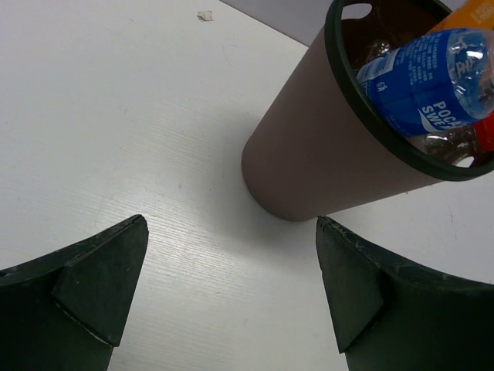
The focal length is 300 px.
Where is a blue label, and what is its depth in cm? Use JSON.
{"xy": [407, 83], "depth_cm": 19.0}
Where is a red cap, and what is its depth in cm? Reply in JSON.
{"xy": [484, 127], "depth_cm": 22.6}
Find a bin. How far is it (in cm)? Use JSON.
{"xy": [323, 154], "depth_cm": 26.9}
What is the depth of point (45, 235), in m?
0.33
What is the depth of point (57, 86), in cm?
38.2
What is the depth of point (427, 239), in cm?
52.4
